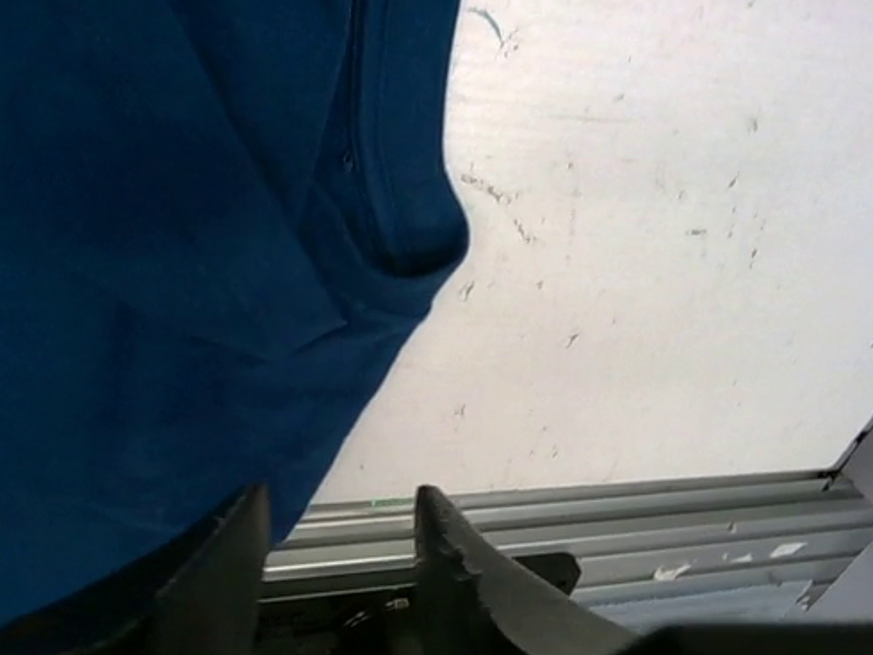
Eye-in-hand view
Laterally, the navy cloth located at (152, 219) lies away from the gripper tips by 5.3 centimeters to the left.
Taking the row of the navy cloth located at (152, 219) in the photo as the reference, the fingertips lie below it.
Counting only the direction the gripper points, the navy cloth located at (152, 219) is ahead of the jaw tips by 8.1 centimeters.
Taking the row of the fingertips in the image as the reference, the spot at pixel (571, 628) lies below it.
